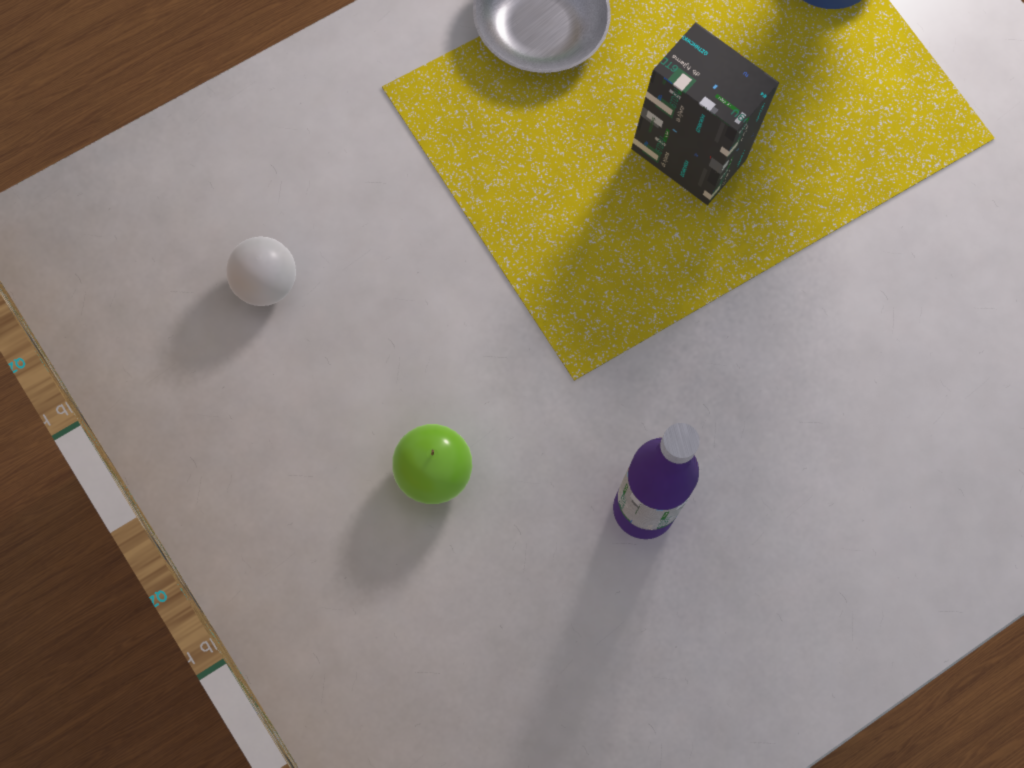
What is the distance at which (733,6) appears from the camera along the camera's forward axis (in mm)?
1725

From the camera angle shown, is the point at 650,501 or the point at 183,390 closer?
the point at 650,501

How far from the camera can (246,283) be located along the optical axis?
1539 millimetres

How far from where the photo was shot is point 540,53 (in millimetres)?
1690

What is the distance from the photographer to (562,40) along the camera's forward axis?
1.696m

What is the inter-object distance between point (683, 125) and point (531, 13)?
25.2 centimetres

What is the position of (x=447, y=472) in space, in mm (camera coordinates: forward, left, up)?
(1484, 59, -81)

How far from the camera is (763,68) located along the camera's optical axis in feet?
5.589

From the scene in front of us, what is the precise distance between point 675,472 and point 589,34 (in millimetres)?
548

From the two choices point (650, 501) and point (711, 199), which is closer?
point (650, 501)

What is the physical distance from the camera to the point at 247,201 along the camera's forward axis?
162.7 cm

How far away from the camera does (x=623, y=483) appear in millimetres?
1470

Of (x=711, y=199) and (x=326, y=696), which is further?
(x=711, y=199)

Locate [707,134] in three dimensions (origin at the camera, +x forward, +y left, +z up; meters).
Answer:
(1.536, -0.185, 0.236)

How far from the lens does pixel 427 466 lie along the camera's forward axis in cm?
148.1

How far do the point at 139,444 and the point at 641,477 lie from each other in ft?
1.595

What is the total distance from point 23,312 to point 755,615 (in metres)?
0.760
